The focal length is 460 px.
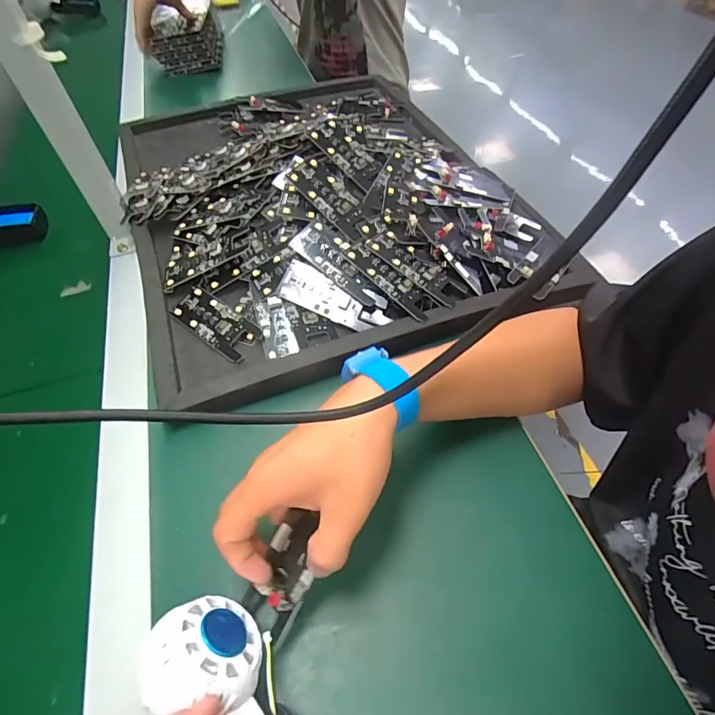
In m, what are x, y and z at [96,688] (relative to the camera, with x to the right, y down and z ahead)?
(-0.158, 0.200, 0.276)

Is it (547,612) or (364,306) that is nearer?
(547,612)

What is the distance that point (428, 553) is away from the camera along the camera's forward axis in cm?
32.0

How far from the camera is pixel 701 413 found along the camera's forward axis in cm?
31.7

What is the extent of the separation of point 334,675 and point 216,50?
976mm

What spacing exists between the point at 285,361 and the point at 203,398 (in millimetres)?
74

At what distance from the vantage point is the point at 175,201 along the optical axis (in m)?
0.524

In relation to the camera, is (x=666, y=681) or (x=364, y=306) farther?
(x=364, y=306)

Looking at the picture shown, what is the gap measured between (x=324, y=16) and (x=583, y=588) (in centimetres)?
96.5

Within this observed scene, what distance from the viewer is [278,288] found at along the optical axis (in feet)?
1.429

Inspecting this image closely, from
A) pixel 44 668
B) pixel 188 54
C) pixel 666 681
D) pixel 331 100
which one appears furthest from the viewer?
pixel 188 54

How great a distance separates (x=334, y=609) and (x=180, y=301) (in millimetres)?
313

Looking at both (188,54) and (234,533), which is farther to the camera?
(188,54)

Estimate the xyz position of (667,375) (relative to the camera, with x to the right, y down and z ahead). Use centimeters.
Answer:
(22.1, 1.3, 32.6)

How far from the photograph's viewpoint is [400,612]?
30.1 centimetres

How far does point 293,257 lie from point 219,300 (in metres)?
0.084

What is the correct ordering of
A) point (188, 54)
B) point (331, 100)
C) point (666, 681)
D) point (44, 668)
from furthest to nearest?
1. point (188, 54)
2. point (331, 100)
3. point (44, 668)
4. point (666, 681)

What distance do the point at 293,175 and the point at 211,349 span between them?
18.9 centimetres

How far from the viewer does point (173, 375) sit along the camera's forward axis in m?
0.387

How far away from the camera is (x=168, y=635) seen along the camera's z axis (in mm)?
240

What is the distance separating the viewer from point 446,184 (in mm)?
504

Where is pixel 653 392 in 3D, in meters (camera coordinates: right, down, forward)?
(0.219, 0.026, 0.337)

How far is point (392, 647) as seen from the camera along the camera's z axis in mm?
290
